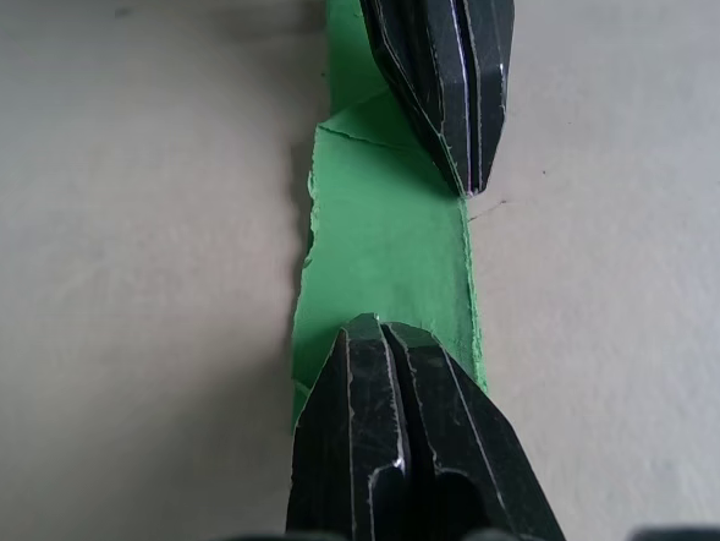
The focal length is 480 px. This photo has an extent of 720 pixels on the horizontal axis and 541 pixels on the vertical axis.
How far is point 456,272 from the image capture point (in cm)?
11.5

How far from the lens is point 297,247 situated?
0.115 m

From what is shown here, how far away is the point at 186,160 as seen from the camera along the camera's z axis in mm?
120

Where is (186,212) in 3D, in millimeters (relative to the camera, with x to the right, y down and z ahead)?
(-42, -14, 115)

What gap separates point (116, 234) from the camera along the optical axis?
109 millimetres

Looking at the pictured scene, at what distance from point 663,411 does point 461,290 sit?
0.051m

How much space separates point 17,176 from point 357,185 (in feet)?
0.269

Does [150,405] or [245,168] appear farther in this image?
[245,168]

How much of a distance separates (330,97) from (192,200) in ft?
0.158

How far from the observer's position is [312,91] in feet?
0.439

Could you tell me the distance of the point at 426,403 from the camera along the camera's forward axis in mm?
67

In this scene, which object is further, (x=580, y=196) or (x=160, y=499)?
(x=580, y=196)

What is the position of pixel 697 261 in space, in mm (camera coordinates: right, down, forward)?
(85, -2, 121)

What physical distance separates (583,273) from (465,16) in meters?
0.066

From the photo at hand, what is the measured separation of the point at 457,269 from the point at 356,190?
1.27 inches

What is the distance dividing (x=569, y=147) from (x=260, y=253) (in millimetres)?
89

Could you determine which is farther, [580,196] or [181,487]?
[580,196]

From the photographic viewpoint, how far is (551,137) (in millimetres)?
134

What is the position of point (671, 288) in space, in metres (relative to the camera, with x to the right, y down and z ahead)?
(0.076, 0.004, 0.117)

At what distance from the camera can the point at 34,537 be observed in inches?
3.32

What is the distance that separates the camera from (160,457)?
0.303 ft
